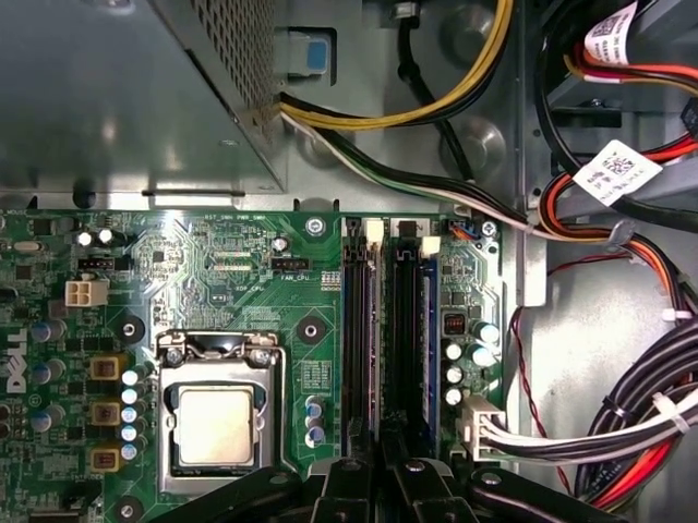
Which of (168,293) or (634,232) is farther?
(168,293)

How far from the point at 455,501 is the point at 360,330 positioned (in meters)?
0.083

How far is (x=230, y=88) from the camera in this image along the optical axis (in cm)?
9.1

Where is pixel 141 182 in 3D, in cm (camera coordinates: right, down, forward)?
(-8.1, -3.3, 16.8)

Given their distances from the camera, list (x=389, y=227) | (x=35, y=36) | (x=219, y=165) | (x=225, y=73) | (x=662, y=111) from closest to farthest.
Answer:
(x=35, y=36), (x=225, y=73), (x=219, y=165), (x=389, y=227), (x=662, y=111)

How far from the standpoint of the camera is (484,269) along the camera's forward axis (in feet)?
0.598

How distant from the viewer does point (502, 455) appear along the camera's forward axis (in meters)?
0.154

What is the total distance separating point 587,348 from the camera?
199 mm

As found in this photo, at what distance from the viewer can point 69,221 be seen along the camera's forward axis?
0.579ft

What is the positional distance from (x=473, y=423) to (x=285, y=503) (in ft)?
0.287

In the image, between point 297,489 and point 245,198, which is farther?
point 245,198

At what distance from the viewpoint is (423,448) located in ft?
0.518

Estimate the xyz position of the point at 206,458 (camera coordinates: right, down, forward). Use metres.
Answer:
(-0.057, 0.077, 0.173)

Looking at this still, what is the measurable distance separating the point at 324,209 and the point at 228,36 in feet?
0.343

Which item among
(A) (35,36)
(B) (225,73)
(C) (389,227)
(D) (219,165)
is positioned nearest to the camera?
(A) (35,36)

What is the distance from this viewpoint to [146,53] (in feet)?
0.217

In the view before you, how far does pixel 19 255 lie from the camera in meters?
0.178

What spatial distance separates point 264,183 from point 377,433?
10.1cm

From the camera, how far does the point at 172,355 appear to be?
17.6 centimetres

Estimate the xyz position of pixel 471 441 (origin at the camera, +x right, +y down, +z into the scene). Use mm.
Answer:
(46, 65, 161)

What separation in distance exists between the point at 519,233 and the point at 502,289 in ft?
0.084

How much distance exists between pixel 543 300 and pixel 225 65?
0.160m

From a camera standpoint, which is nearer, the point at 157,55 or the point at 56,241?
the point at 157,55
